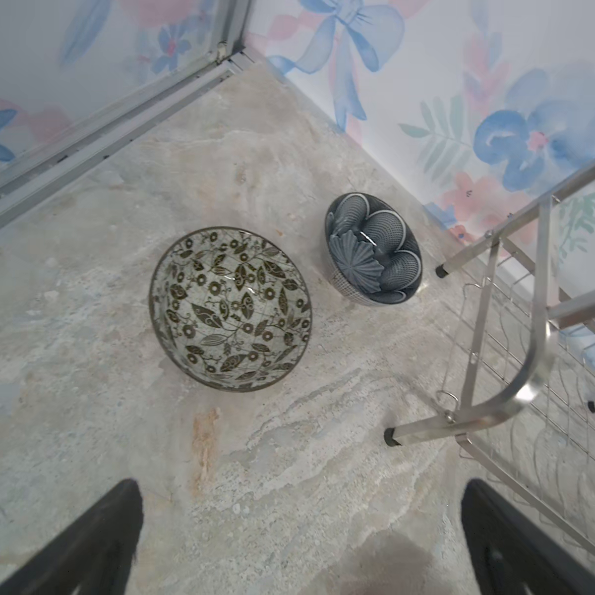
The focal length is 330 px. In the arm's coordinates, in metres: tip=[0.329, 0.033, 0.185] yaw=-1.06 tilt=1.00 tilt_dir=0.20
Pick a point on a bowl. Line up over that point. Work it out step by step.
Bowl: pixel (229, 298)
Spot straight below the gripper: (194, 490)
Error right in the picture ≈ 0.008 m
Error up in the picture ≈ 0.137 m
Picture right, in the arm's axes = (cos(yaw), sin(yaw)) = (cos(-1.06), sin(-1.06)) = (0.489, -0.872)
Picture up, in the arm's axes = (-sin(yaw), cos(yaw)) = (0.872, 0.489)
Move = error right * picture right + error up * picture up = 0.008 * (0.489, -0.872) + 0.137 * (0.872, 0.489) = (0.123, 0.060) m
New position = tip + move = (0.329, 0.033) + (0.123, 0.060) = (0.452, 0.093) m
Distance to move = sqrt(0.123^2 + 0.060^2) = 0.137 m
Lined up already (within 0.02 m)? 0.137 >= 0.02, so no
